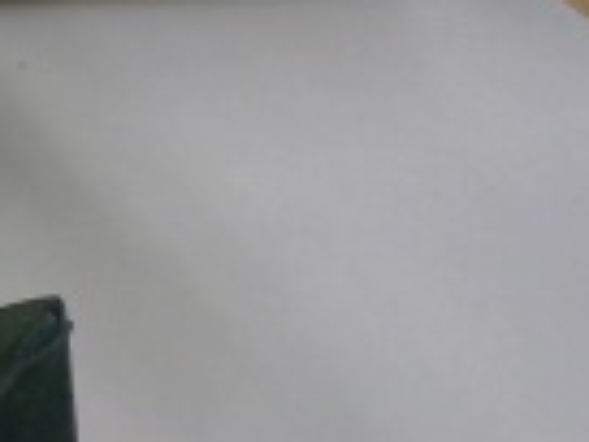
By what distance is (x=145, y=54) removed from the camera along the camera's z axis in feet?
1.180

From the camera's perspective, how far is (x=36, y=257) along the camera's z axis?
0.267 m

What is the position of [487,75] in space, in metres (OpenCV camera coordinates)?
(0.084, -0.063, 0.412)

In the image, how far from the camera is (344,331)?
274 mm

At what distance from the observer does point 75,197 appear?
29.0cm

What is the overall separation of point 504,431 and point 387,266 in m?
0.067

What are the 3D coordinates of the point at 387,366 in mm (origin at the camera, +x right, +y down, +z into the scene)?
(27, 42, 267)

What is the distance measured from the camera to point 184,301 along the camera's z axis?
0.880ft

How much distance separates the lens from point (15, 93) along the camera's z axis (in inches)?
12.69

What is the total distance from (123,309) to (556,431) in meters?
0.127

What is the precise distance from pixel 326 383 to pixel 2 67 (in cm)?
16.3

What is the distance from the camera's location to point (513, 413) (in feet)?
0.868

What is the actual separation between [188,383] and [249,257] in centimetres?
5.4

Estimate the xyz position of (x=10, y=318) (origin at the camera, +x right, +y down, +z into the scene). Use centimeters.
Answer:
(-2.7, 1.0, 9.2)

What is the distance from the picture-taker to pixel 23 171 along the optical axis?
0.963 ft

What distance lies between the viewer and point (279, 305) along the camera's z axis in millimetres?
276
